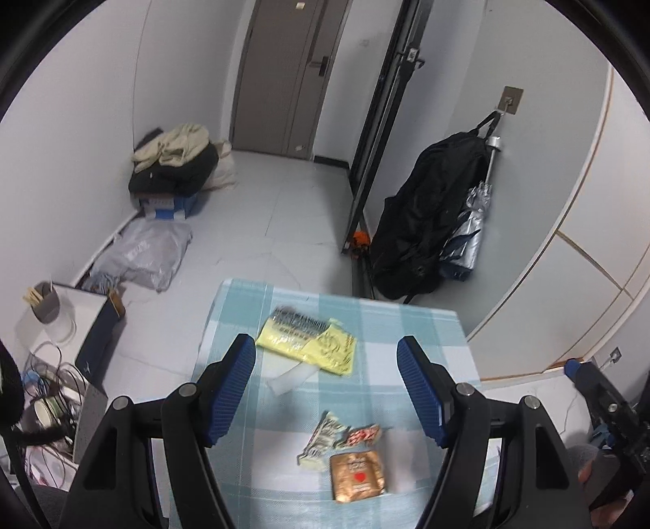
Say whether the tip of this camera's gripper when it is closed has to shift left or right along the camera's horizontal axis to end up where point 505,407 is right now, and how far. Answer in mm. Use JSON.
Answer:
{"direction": "right", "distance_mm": 64}

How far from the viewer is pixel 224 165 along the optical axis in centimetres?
131.4

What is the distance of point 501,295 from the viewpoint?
0.392m

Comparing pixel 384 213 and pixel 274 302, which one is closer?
pixel 274 302

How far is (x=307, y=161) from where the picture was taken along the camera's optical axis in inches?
86.47

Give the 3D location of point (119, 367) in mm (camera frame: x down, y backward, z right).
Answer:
(277, -541, -634)

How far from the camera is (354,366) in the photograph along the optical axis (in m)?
0.324

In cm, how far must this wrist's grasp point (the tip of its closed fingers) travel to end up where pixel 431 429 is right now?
7.5

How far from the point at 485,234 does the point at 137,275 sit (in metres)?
1.070

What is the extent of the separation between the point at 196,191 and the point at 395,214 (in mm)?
864

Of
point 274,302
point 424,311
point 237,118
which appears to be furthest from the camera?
point 237,118

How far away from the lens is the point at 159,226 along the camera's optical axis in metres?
0.870

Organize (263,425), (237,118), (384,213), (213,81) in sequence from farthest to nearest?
1. (237,118)
2. (213,81)
3. (384,213)
4. (263,425)

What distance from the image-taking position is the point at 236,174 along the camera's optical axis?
1443mm

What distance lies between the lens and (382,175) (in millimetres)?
1138

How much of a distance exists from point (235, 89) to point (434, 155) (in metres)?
2.143

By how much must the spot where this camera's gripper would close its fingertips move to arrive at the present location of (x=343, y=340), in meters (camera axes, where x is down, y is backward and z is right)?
(0.053, -0.212, 0.027)

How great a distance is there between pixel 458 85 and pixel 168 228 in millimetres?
1200

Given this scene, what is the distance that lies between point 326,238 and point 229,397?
4.059 ft

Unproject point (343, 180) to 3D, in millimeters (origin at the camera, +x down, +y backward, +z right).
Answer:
(-819, -2012, 165)

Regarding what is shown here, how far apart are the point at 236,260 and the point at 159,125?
0.920 m

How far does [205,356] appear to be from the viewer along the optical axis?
27.9 cm

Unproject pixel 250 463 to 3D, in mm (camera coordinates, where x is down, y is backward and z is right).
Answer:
(197, -203, -78)

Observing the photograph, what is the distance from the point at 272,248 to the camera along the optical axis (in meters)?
1.131

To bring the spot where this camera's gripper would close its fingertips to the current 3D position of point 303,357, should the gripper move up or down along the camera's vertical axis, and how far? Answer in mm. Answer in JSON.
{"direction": "down", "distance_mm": 62}

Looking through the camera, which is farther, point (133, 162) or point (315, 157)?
point (315, 157)

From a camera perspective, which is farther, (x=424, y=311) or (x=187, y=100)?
(x=187, y=100)
